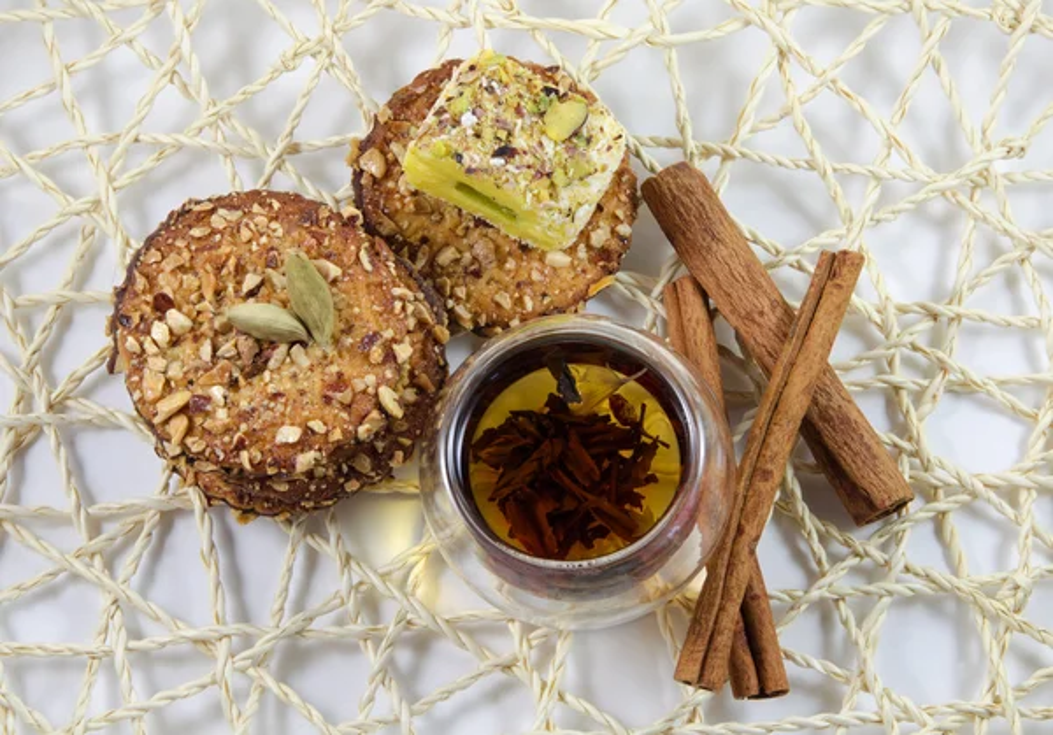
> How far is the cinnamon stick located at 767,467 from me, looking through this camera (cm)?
32.5cm
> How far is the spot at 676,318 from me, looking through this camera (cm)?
33.8cm
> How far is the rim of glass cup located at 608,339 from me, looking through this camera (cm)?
30.8cm
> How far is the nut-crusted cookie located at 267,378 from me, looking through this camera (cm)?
31.1cm
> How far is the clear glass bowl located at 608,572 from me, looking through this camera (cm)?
29.2cm
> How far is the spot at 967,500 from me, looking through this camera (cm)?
34.2cm
